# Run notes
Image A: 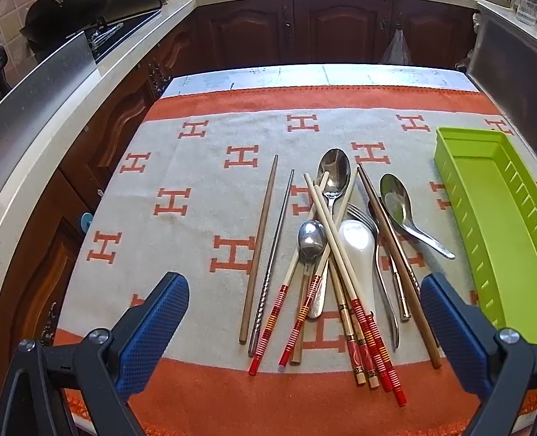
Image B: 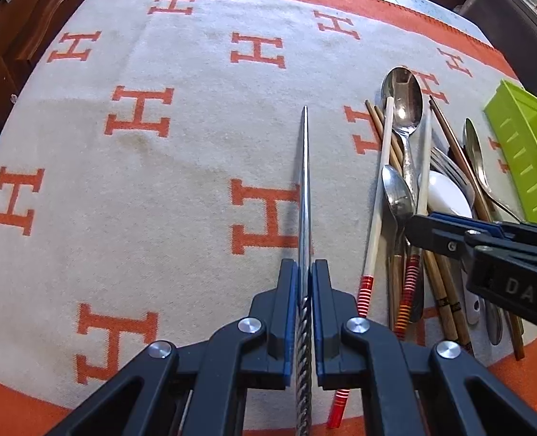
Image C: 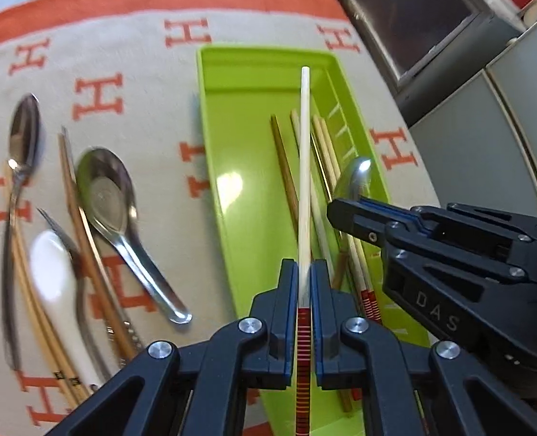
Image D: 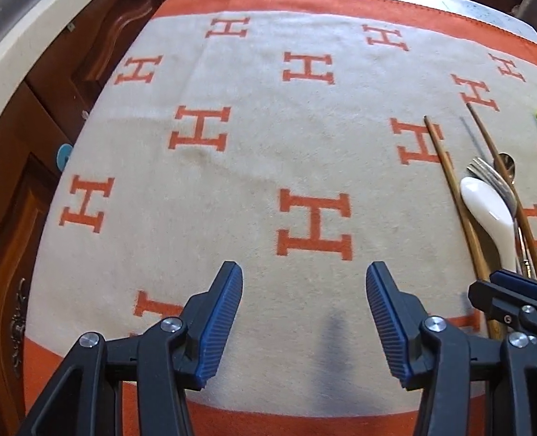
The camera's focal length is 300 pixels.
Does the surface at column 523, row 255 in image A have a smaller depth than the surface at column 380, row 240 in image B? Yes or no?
No.
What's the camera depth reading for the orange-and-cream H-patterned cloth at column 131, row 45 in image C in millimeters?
221
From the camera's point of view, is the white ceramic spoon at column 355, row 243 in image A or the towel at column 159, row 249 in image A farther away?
towel
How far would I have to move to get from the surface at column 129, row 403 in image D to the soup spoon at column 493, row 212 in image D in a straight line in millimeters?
268
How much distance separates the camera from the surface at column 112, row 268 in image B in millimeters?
142
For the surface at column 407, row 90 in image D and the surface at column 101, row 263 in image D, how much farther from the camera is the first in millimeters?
44
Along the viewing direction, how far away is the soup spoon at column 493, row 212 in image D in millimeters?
157
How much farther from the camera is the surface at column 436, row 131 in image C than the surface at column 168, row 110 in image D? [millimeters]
356
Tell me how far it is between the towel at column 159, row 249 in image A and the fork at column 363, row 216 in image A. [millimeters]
232
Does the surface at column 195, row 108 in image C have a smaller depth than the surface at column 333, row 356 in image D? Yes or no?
No.
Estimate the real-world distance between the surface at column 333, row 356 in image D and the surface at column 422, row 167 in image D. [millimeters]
146
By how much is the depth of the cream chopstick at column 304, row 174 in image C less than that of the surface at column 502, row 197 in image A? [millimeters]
145
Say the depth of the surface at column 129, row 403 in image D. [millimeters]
143
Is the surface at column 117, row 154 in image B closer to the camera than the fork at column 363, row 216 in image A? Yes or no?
Yes.
